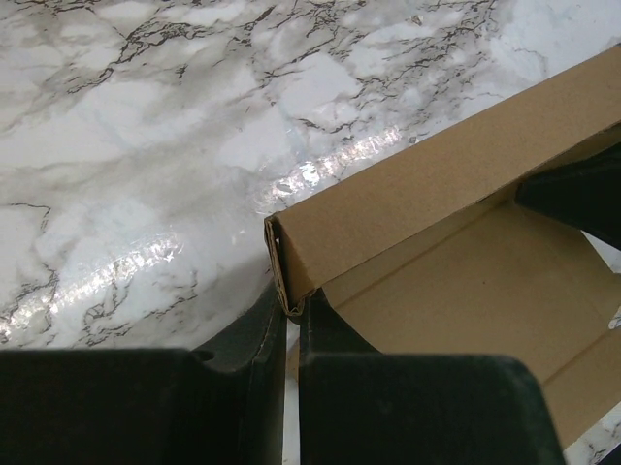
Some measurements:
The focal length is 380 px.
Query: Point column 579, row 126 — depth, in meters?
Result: Approximately 0.112 m
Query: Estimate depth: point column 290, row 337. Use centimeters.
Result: Approximately 8.6 cm
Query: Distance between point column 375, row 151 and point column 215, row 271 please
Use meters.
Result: Approximately 0.100 m
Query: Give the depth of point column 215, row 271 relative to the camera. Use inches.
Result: Approximately 6.7 in
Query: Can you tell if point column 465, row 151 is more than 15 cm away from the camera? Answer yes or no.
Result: No
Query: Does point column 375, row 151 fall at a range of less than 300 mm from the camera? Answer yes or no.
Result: Yes
